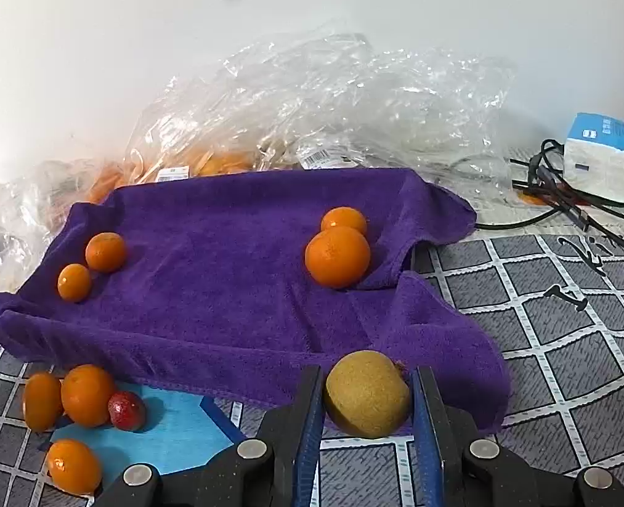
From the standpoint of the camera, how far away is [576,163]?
304 millimetres

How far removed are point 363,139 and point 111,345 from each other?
0.28m

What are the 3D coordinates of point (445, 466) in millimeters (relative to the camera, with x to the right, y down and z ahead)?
(27, 44, 66)

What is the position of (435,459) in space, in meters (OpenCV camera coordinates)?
(0.025, 0.044, 0.070)

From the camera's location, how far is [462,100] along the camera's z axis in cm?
34.1

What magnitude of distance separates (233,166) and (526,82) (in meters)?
0.37

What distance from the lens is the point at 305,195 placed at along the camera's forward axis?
339 mm

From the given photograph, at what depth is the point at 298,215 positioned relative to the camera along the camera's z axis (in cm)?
33.7

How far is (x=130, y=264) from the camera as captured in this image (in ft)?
1.06

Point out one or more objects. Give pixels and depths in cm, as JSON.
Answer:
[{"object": "kiwi", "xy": [368, 401], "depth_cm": 9.8}, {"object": "strawberry", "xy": [125, 409], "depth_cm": 18.1}, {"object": "purple towel", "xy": [213, 281], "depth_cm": 28.0}]

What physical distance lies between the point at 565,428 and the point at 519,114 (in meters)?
0.41

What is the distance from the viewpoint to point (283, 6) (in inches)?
15.25

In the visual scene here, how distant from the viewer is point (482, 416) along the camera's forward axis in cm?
15.1

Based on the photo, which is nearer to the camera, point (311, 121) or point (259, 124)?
point (311, 121)

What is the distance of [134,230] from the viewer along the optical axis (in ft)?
1.22

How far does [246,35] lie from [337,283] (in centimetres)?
35.2

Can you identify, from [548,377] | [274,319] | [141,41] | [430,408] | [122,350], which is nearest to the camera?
[430,408]

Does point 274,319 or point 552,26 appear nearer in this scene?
point 274,319
